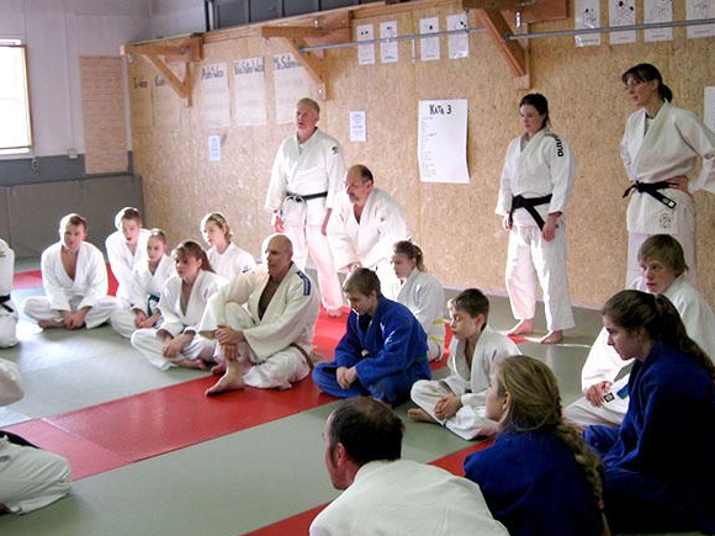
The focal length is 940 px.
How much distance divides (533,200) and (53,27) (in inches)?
304

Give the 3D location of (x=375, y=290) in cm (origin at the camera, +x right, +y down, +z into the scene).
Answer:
(10, 12, 526)

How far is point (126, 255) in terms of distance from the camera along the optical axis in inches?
309

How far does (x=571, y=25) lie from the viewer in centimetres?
738

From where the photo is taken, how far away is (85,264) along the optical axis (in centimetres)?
775

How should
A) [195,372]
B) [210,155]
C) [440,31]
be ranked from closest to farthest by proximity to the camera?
[195,372] → [440,31] → [210,155]

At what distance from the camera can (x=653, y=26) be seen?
654cm

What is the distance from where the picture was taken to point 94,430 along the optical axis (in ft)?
17.2

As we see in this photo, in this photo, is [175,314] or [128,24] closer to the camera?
[175,314]

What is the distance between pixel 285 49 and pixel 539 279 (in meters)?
4.54

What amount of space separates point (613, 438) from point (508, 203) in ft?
10.4

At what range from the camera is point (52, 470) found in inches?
165

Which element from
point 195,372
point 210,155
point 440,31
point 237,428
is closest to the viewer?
point 237,428

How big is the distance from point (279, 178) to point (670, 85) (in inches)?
127

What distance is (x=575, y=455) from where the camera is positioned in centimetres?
279

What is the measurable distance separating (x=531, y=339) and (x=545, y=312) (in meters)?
0.59

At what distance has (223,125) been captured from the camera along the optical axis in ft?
36.6

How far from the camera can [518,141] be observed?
266 inches

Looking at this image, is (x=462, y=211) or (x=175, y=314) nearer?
(x=175, y=314)

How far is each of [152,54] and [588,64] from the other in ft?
19.2

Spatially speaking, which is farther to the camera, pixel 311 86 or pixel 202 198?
pixel 202 198

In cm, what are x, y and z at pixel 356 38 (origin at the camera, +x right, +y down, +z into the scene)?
(-1, -223, 917)

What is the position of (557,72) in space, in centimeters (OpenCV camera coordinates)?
(160, -157, 757)
